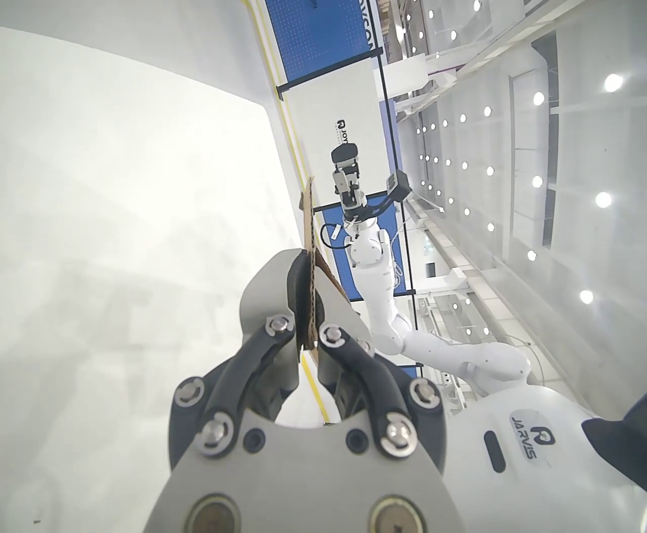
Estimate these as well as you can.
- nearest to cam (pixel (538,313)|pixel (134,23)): Pixel (134,23)
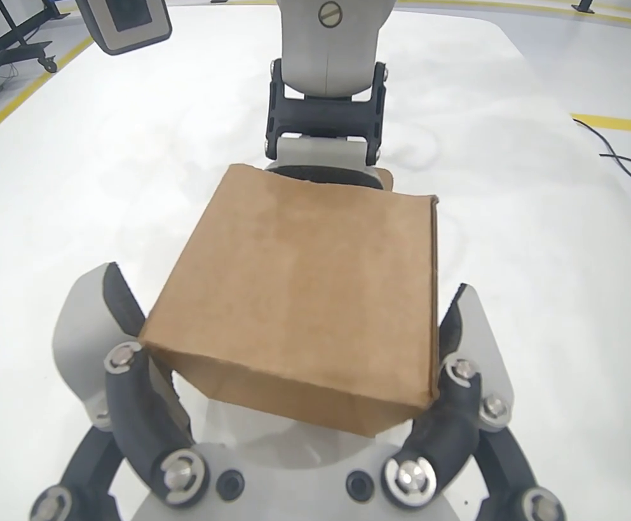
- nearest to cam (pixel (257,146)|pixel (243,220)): Pixel (243,220)
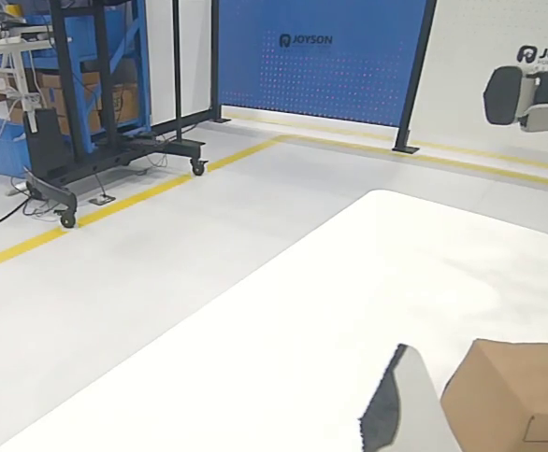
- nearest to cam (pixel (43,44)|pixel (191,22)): Pixel (43,44)
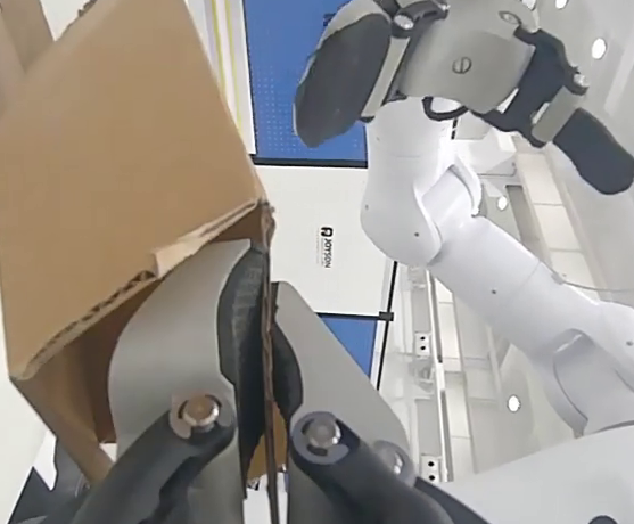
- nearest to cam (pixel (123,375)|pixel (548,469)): Pixel (123,375)
